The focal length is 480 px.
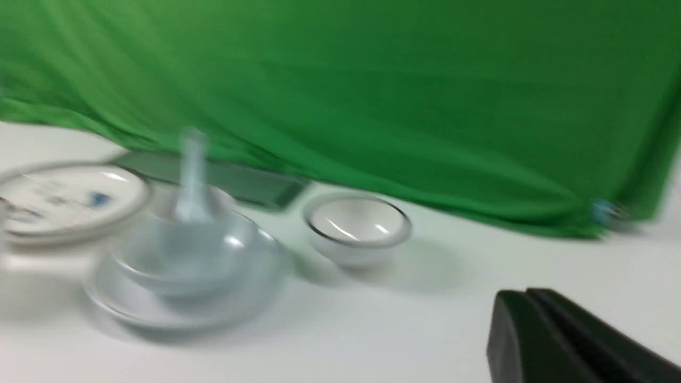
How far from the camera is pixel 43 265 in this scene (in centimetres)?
47.4

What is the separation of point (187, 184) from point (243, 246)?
7.9cm

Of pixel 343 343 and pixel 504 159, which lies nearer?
pixel 343 343

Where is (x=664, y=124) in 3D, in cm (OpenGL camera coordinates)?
(38.1, 9.2, -58.8)

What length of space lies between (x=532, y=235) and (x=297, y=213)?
313 millimetres

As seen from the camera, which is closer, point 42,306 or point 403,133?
point 42,306

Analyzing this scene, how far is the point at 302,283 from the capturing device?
49.4 centimetres

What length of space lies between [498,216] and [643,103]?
0.712 ft

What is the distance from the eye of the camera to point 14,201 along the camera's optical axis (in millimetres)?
561

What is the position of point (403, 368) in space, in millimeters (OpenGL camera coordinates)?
(44, -141, -404)

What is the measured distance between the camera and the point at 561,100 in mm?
597

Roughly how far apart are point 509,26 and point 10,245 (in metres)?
0.604

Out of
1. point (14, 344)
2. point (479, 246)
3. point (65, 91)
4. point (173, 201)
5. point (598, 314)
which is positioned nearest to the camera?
point (14, 344)

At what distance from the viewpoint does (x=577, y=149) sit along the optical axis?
2.001ft

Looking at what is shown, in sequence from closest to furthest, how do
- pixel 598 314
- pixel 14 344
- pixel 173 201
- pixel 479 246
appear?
pixel 14 344 → pixel 173 201 → pixel 598 314 → pixel 479 246

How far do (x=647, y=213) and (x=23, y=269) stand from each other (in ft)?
2.407

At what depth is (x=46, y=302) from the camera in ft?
1.401

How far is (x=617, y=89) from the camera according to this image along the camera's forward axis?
57.6 centimetres

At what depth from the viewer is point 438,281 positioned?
525mm

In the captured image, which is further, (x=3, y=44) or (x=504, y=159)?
(x=3, y=44)

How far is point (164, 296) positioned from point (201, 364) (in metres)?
0.076

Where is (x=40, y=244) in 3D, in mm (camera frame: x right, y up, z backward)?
(-320, -46, -499)

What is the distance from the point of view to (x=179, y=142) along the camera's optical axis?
74.8 cm
